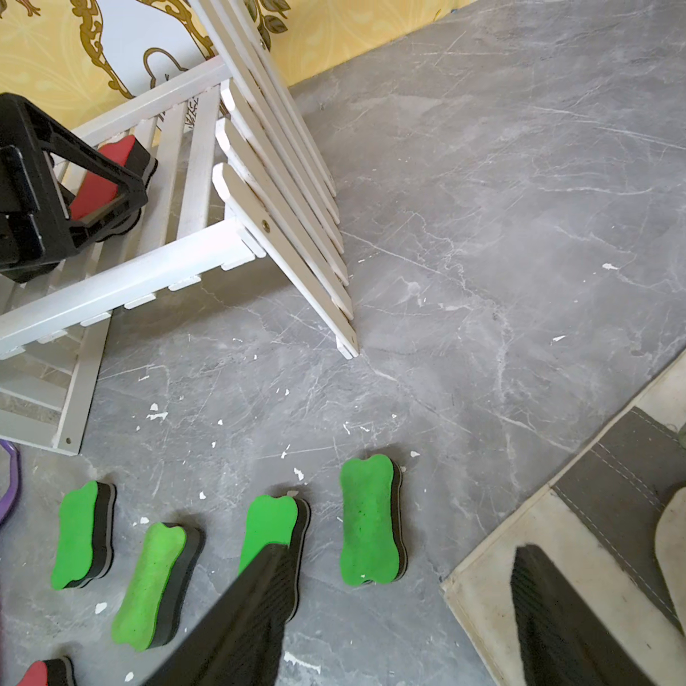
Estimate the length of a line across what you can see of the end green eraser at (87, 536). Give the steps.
Physical size ~ 4.1 cm
Opposite edges: (59, 533), (110, 539)
Size in pixels = sqrt((110 - 59)**2 + (539 - 533)**2) = 51 px
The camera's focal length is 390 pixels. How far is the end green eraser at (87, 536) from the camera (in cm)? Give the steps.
Distance = focal length * physical size / size in pixels = 390 * 4.1 / 51 = 31.4 cm
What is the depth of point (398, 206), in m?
0.38
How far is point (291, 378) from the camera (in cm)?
33.1
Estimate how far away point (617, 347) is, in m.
0.27
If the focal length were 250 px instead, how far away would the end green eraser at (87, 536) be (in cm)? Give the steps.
Distance = focal length * physical size / size in pixels = 250 * 4.1 / 51 = 20.1 cm
